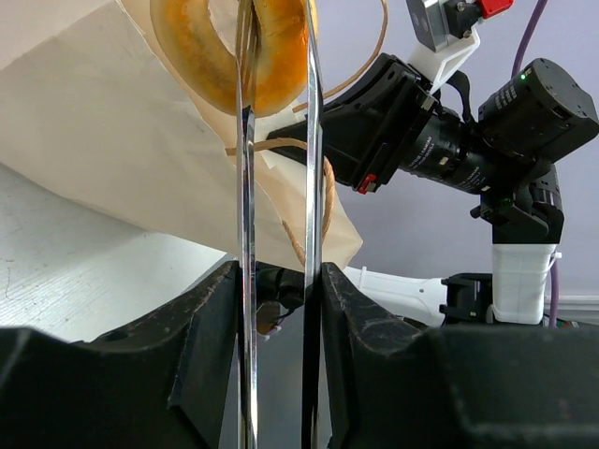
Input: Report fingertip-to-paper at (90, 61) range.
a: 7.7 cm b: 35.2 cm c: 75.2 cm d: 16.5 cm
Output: d
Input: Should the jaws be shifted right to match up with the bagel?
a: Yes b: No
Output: b
